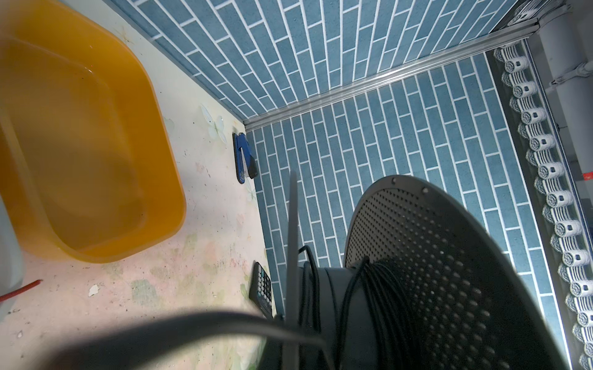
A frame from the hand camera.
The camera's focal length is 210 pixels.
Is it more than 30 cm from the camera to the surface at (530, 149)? yes
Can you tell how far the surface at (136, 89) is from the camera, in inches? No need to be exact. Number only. 12
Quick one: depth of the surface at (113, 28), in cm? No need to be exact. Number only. 33
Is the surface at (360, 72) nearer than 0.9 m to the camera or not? yes
